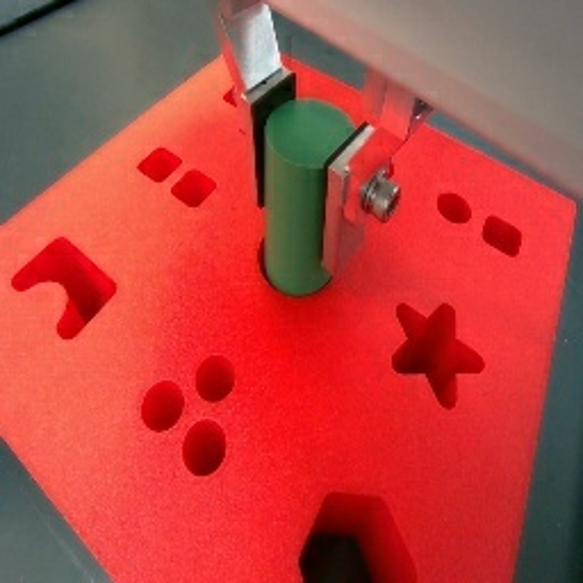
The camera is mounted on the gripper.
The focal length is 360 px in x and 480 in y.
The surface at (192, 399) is 2 inches above the tabletop.
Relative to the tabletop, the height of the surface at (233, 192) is 2 inches.
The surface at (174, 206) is 2 inches above the tabletop.
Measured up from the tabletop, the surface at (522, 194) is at 2 inches.
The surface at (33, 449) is 2 inches above the tabletop.
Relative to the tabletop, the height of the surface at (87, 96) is 0 inches.
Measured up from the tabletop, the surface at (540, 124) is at 5 inches.
